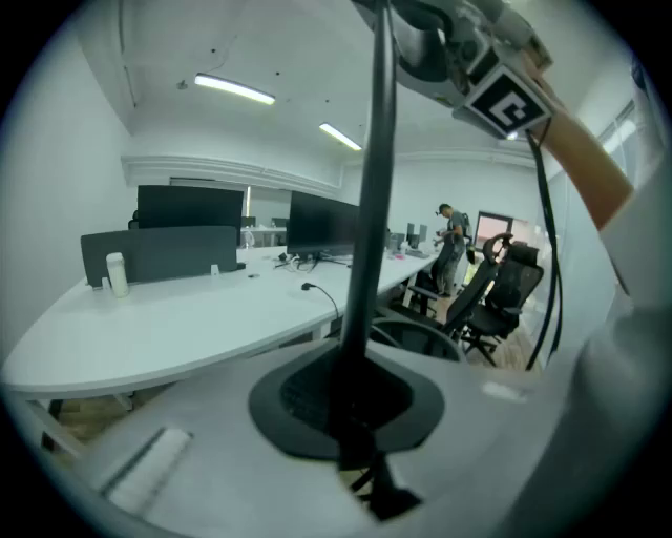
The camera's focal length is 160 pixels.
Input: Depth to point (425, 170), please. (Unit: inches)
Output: ~123.6 in
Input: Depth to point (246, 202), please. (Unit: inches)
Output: ~133.0 in
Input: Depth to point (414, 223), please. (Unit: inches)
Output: ~138.7 in
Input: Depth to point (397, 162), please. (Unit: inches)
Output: ~138.1 in
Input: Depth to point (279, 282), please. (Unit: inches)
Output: ~30.6 in
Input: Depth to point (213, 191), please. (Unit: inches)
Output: ~29.5 in
